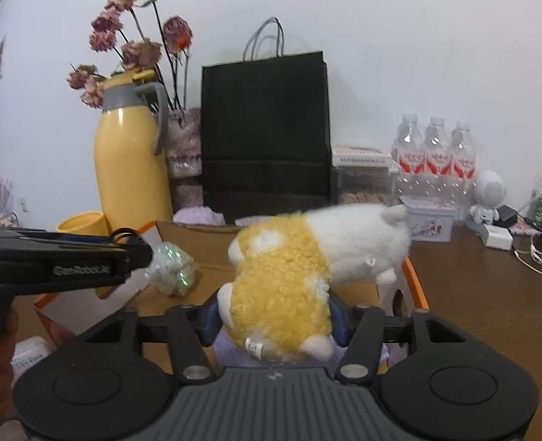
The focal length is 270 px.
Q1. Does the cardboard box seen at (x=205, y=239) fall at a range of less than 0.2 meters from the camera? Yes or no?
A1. No.

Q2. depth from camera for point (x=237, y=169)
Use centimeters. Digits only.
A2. 50.9

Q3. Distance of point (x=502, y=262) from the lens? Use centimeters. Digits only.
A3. 32.2

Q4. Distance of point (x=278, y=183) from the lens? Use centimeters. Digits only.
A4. 49.0

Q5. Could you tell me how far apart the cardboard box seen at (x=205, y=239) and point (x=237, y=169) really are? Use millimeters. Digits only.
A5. 199

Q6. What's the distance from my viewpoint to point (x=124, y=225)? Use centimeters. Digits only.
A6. 41.6

